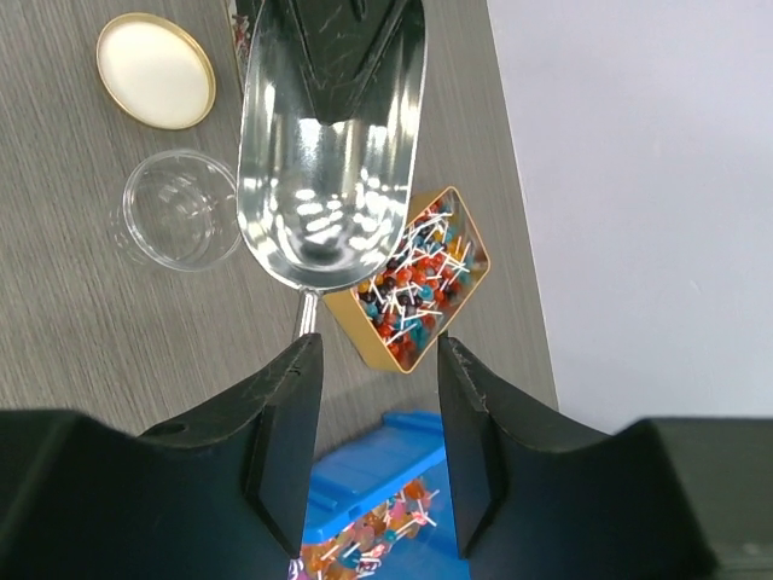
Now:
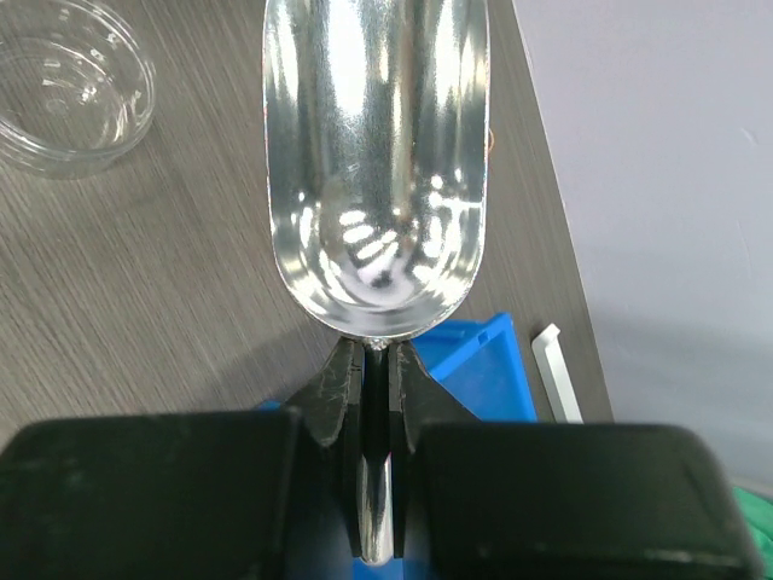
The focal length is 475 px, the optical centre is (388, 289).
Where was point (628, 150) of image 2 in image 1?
[600, 281]
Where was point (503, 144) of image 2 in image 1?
[496, 263]
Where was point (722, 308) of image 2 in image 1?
hidden
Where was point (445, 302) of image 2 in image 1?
moved
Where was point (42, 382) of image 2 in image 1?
hidden
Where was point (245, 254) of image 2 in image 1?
[283, 342]
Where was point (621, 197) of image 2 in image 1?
[593, 318]
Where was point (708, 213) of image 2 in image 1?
[663, 342]
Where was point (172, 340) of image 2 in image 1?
hidden
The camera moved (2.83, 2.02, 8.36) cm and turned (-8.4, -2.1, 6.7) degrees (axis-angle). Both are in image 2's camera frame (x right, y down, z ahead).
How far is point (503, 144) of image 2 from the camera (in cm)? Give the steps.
Match in image 1: (496, 263)
Lens distortion: small
With the camera's turn undone = (496, 263) rotated by (8.4, 2.1, -6.7) degrees = (509, 178)
Parallax in y = 178 - 144 = 34 px
Pixels from centre = 178 - 289 = -111 px
Depth = (focal length * move down - pixels from centre * move ahead) / parallax = (475 * 2.02 - (-111) * 8.36) / 34 = (959.5 - (-927.96)) / 34 = 1887.46 / 34 = 55.5 cm
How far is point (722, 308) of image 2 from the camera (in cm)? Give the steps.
Match in image 1: hidden, so can't triangulate
Depth by eye ≈ 54.9 cm
